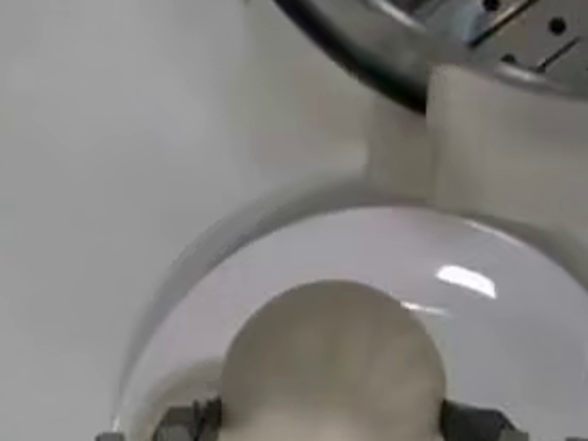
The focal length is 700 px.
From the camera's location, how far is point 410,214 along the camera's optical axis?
15.38 inches

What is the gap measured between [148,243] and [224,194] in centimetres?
5.4

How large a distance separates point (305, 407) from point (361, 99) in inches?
9.45

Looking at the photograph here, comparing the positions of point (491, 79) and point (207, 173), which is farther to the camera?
point (207, 173)

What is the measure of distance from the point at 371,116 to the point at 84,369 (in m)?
0.23

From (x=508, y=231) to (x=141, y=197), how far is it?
0.22m

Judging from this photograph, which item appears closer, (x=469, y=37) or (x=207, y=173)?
(x=469, y=37)

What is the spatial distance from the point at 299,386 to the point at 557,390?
9.19 inches

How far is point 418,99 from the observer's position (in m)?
0.24

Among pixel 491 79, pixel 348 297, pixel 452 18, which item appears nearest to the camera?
pixel 491 79

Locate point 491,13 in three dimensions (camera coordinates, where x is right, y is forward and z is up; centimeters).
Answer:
(7.8, 27.7, 8.1)

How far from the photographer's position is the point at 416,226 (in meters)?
0.39

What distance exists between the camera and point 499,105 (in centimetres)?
21.4

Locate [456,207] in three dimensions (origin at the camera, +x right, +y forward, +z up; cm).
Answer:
(5.4, 23.1, 0.4)

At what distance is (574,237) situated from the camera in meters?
0.41

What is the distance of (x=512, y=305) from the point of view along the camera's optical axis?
0.40 m

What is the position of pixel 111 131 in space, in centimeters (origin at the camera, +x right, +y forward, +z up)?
(-10.8, 41.8, 5.3)

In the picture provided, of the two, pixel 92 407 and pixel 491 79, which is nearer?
pixel 491 79

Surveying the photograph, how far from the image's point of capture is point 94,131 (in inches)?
16.45

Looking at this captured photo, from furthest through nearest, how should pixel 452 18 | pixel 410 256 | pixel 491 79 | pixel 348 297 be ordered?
pixel 410 256, pixel 452 18, pixel 348 297, pixel 491 79

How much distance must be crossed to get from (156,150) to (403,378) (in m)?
0.24

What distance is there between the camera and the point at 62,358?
406 millimetres

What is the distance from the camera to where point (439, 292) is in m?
0.40
